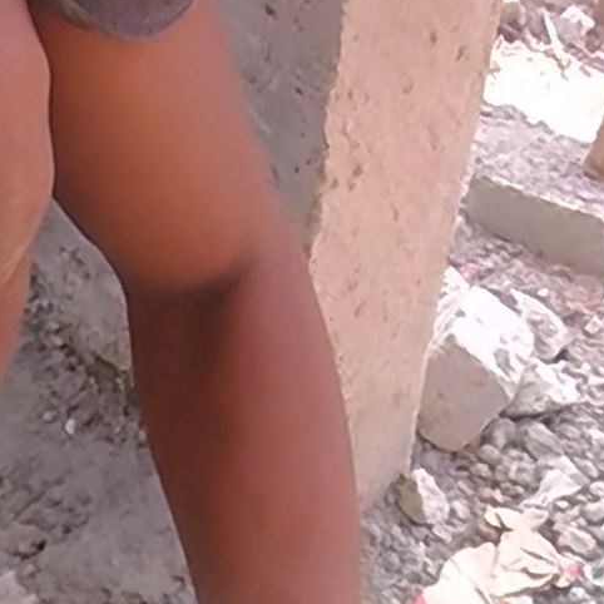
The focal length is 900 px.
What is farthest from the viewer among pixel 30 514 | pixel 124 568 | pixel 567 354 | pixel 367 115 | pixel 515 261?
pixel 515 261

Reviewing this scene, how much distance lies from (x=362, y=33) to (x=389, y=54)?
26 millimetres

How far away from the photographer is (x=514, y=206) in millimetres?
939

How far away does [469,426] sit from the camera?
0.717 m

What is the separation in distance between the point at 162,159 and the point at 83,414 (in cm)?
44.2

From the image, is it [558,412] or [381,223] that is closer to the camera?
[381,223]

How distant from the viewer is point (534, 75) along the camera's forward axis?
4.605 ft

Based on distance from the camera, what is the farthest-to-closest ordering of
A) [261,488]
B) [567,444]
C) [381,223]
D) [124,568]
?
1. [567,444]
2. [124,568]
3. [381,223]
4. [261,488]

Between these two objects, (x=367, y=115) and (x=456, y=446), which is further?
(x=456, y=446)

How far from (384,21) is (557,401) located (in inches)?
16.97

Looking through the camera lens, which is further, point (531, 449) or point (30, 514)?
point (531, 449)

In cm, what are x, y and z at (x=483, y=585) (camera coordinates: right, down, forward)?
(12.1, 18.9, 61.1)

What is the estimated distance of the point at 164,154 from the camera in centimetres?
28.5

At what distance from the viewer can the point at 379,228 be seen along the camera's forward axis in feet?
1.625

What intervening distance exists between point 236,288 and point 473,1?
224mm

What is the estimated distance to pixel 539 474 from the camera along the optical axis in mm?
701

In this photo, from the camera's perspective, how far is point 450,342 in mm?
692

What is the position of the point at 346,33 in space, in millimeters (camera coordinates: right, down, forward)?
(20, -120, 396)

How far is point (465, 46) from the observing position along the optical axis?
1.497 ft

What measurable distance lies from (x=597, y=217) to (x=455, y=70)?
451 millimetres

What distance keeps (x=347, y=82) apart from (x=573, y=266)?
1.793 feet

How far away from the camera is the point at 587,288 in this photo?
34.31 inches

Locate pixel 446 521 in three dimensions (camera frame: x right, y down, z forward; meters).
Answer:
(0.108, 0.163, 0.678)
